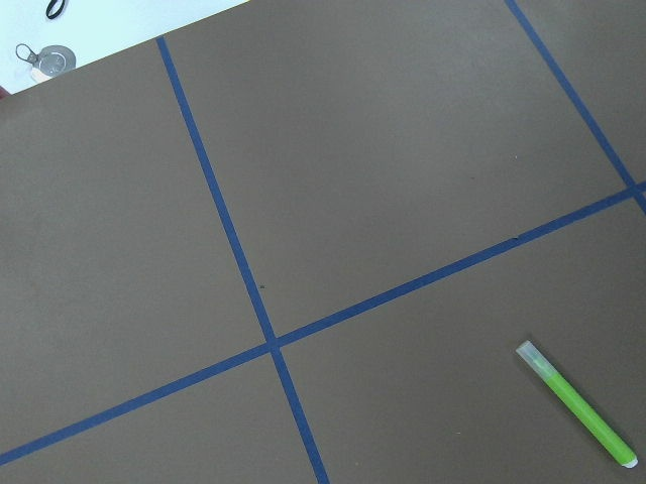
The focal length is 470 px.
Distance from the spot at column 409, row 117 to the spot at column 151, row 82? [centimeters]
It's about 30.8 cm.

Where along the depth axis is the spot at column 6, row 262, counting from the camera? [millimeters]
Roughly 512 mm.

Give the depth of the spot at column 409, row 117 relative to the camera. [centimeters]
Approximately 52.4 cm.

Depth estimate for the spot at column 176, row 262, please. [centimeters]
It's about 49.8 cm away.

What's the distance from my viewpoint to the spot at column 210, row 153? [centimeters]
Approximately 53.0 cm.

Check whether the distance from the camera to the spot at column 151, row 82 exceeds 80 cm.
No.

